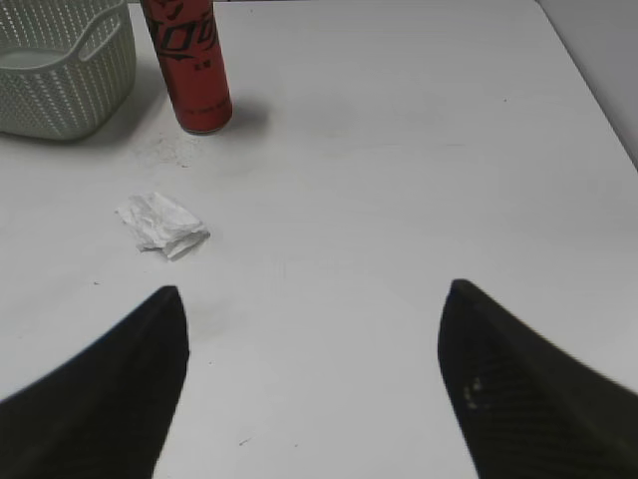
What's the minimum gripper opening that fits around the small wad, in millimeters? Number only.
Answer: 44
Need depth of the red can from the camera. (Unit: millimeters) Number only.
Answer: 402
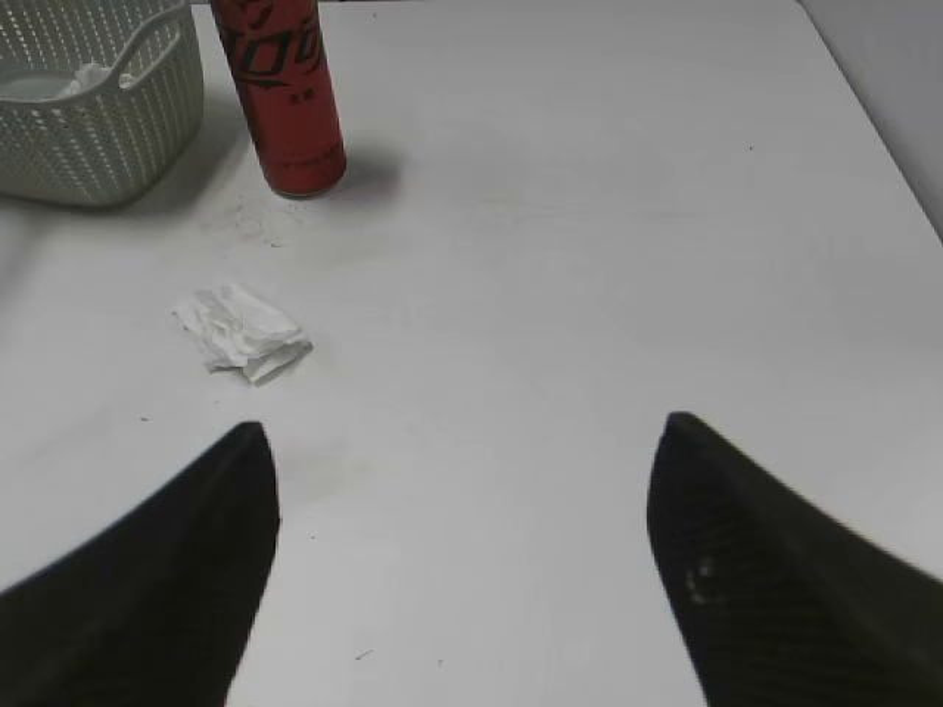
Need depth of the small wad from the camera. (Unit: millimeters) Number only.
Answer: 379
